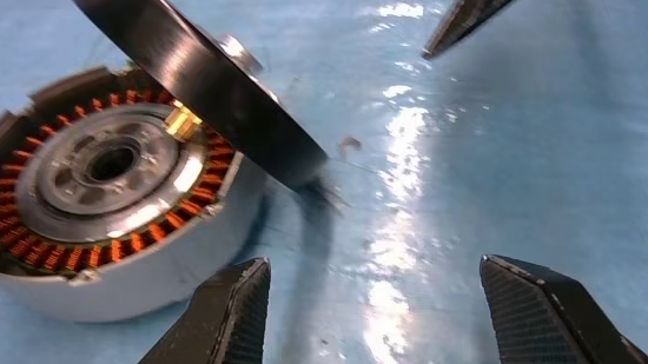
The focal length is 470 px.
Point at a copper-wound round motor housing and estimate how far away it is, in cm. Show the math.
Location: (98, 217)
Edges: (20, 299), (164, 129)
Span in the image = √((164 − 20)² + (299 − 129)²) = 223 px
Real span ≈ 6.6 cm
Distance = focal length × real span ÷ span in the image = 470 × 6.6 ÷ 223 = 13.9 cm
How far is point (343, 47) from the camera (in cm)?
22.6
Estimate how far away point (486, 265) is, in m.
0.113
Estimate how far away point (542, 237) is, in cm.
15.2
